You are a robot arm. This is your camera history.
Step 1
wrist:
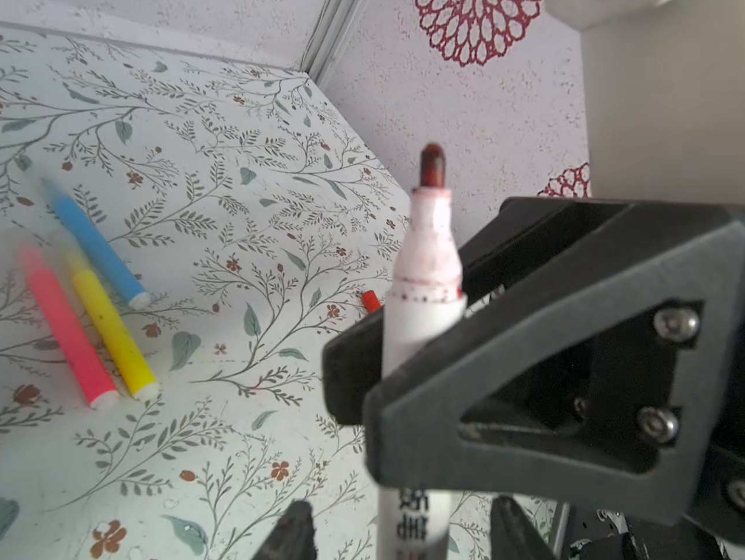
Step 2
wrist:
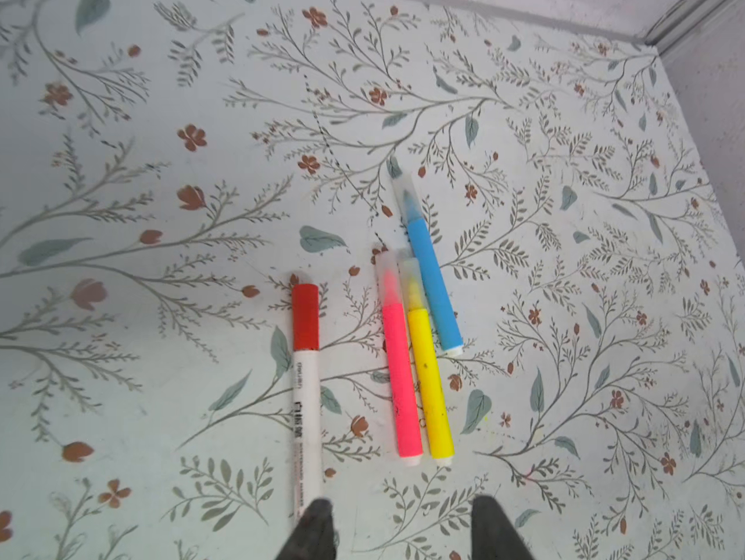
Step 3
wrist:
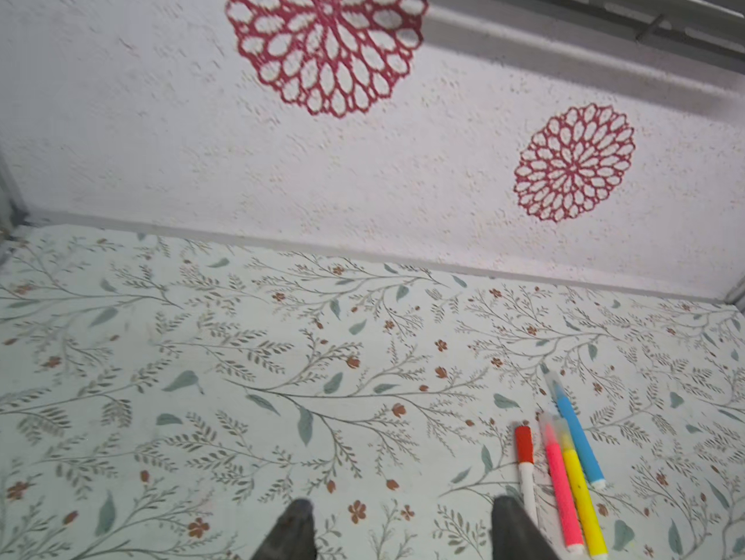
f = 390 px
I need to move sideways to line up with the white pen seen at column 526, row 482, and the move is 124 millimeters right.
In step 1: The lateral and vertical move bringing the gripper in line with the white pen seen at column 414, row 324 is 2 millimeters right and 52 millimeters up.
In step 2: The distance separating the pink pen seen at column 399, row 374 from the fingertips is 164 millimeters.
